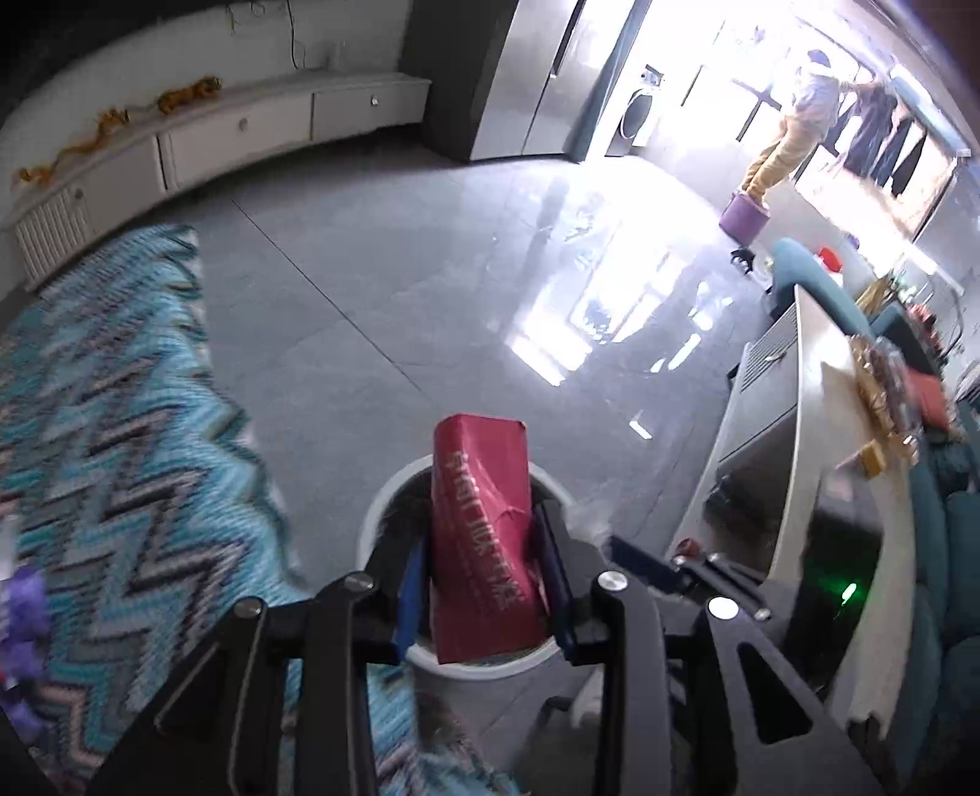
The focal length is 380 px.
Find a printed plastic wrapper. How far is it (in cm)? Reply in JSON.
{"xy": [488, 606], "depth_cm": 8.7}
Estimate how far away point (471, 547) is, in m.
0.10
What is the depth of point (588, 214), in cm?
145.1
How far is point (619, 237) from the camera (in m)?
1.41
